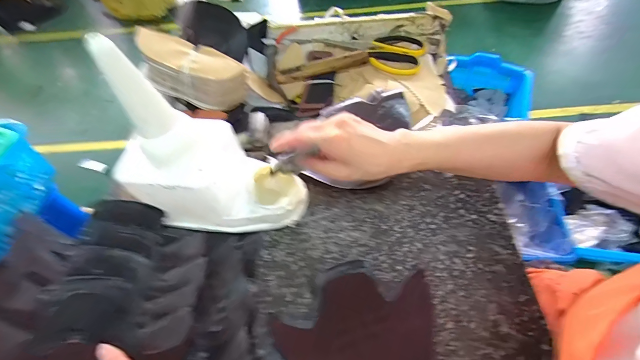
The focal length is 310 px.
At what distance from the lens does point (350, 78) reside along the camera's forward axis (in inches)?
22.42

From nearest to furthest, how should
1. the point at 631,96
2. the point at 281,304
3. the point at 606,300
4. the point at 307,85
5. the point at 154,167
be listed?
1. the point at 606,300
2. the point at 154,167
3. the point at 281,304
4. the point at 307,85
5. the point at 631,96

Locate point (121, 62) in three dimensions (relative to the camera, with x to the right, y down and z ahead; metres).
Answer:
(-0.176, -0.104, 0.276)

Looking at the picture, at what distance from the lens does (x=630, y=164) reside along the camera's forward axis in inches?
10.32

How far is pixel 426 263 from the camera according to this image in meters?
0.398

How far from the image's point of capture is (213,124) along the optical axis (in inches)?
15.38

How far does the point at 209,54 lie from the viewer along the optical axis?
49.0 centimetres

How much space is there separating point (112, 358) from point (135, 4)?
6.691 feet

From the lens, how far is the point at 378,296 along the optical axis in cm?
37.6

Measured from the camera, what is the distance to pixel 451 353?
0.343m

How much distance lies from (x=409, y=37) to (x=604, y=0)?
178.7cm

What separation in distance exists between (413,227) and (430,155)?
0.125m

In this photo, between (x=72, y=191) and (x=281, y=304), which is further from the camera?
(x=72, y=191)

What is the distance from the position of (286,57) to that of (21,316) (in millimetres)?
525

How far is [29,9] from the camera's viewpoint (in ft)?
5.924

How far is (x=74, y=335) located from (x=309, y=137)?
1.030ft

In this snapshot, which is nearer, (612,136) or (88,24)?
(612,136)

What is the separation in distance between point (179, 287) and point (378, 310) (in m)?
0.247

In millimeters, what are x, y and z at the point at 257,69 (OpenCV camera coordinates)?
(-118, -210, 590)

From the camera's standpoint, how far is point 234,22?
52.8 centimetres

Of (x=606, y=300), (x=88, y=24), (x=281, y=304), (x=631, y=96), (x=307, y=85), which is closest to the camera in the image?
(x=606, y=300)

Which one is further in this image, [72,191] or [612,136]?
[72,191]

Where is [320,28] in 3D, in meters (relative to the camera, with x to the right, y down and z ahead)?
(0.000, -0.291, 0.593)
